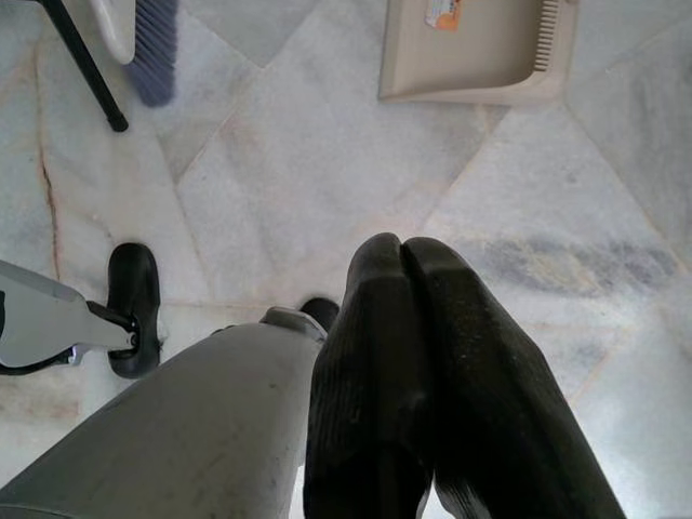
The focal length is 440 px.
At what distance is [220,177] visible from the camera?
651 mm

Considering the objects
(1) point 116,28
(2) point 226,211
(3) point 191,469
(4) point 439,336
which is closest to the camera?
(4) point 439,336

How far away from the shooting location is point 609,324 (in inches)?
24.91

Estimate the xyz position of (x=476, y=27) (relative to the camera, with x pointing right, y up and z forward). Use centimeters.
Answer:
(18.4, 32.2, 62.0)

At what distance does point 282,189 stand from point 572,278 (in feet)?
1.443

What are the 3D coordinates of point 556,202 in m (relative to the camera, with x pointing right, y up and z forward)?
(0.303, 0.076, 0.635)

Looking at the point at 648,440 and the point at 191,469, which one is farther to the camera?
the point at 648,440

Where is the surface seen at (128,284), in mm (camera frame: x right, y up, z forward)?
(-310, -42, 624)

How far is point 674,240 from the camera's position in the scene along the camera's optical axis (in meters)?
0.629

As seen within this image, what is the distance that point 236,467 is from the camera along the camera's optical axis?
11.1 centimetres

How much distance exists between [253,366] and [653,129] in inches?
27.51

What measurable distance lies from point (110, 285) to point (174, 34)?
381 mm

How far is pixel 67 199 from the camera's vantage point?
65.8 centimetres

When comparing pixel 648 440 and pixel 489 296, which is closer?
pixel 489 296

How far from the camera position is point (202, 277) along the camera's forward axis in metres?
0.653

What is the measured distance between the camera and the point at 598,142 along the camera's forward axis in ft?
2.077

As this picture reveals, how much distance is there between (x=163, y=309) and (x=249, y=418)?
57.9 centimetres

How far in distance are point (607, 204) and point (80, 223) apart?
0.775 m

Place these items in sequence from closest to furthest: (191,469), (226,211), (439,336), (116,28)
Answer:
(439,336) → (191,469) → (116,28) → (226,211)

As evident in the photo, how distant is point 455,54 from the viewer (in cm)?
62.5

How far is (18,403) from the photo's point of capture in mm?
664

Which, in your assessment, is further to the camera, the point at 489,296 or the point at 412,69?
the point at 412,69

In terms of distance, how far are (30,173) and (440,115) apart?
0.617 metres
